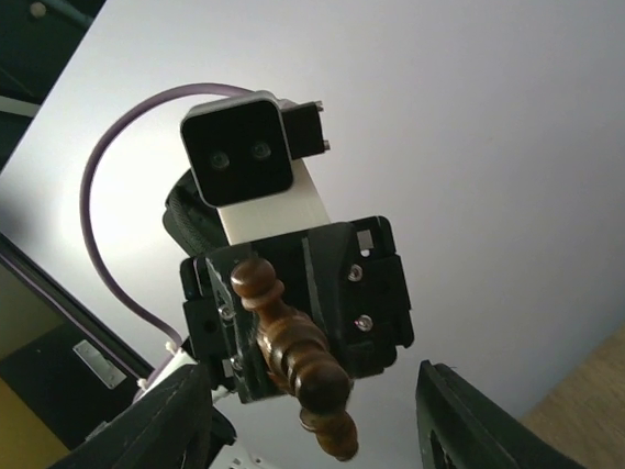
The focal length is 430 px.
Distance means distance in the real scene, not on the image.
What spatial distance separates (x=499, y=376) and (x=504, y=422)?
28.04 inches

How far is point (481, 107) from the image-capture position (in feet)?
2.128

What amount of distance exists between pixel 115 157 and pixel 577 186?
0.752 metres

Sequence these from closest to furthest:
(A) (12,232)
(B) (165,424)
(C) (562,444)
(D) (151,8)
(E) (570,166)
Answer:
(B) (165,424) < (C) (562,444) < (E) (570,166) < (D) (151,8) < (A) (12,232)

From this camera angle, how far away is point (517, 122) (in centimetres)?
64.5

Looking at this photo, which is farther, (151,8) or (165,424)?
(151,8)

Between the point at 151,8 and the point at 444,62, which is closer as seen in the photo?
the point at 444,62

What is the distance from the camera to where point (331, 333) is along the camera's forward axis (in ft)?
0.391

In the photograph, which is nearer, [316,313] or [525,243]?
[316,313]

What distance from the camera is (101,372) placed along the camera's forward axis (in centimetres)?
83.4

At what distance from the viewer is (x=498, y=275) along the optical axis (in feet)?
2.214

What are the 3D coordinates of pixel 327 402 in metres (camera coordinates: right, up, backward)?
(0.003, -0.036, -0.092)

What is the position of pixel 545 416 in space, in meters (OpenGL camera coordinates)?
(0.320, -0.250, -0.587)

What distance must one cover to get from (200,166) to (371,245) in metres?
0.088

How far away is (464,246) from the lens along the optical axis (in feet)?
2.221

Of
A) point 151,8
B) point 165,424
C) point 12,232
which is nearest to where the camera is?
point 165,424

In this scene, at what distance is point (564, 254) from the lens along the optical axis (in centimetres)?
65.7

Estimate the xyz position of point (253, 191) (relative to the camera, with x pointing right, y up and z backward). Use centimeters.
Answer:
(-2.7, 1.9, -19.3)

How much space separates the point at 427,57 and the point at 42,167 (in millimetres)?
699

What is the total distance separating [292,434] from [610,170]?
66.7 cm

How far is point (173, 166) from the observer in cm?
72.8

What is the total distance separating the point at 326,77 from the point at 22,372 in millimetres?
766

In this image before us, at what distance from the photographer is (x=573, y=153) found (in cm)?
63.9
